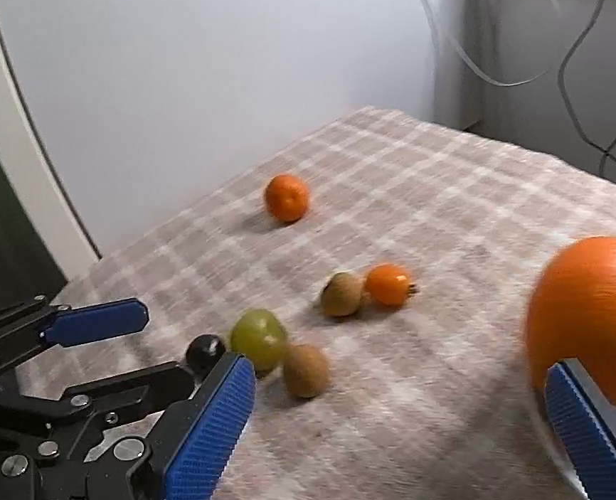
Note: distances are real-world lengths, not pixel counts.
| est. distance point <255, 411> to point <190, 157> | 11.4 inches |
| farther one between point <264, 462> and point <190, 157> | point <190, 157> |
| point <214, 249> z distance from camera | 13.8 inches |
